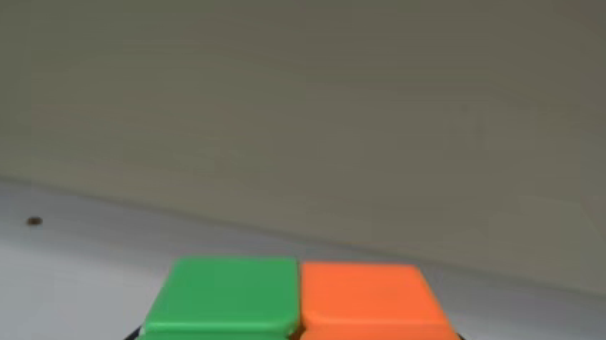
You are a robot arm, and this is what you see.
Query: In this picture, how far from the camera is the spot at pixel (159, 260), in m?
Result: 0.279 metres
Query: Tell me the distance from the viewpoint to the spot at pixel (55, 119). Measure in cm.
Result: 29.9 centimetres
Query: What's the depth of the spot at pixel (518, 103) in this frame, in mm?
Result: 275 millimetres
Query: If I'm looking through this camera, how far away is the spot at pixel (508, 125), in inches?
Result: 11.0 inches
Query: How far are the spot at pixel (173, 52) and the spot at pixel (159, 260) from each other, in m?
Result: 0.124 metres
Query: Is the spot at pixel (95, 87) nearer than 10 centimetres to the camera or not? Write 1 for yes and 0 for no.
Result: 0
